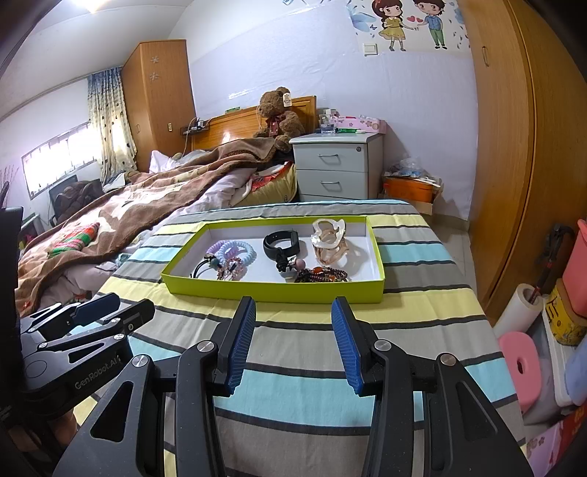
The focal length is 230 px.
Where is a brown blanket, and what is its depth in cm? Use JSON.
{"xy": [129, 211], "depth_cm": 77.7}
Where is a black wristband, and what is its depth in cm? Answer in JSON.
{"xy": [270, 252], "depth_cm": 31.6}
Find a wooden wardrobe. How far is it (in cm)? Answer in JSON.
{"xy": [172, 100], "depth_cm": 172.9}
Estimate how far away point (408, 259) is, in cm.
28.4
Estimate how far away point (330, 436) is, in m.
0.122
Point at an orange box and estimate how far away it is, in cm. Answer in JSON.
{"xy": [410, 189], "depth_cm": 110.0}
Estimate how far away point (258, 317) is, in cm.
23.6
